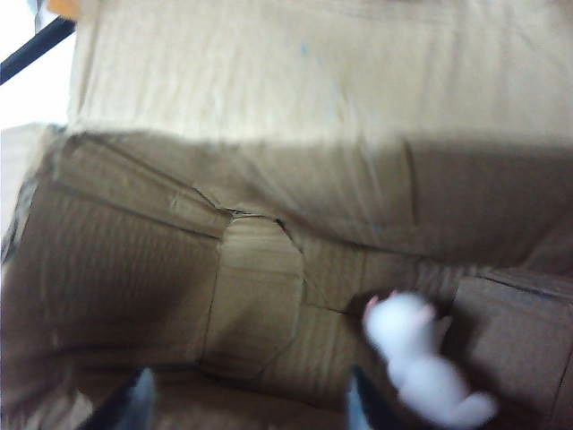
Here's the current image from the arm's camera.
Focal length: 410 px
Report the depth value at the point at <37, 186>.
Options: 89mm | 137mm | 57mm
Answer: 137mm
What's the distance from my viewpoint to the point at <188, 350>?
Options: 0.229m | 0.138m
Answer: 0.229m
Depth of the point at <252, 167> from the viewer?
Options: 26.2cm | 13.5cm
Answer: 13.5cm
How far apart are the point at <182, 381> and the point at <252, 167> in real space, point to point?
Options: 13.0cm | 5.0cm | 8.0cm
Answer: 13.0cm
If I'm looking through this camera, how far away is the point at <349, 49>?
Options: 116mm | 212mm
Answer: 116mm
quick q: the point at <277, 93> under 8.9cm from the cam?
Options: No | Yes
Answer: No
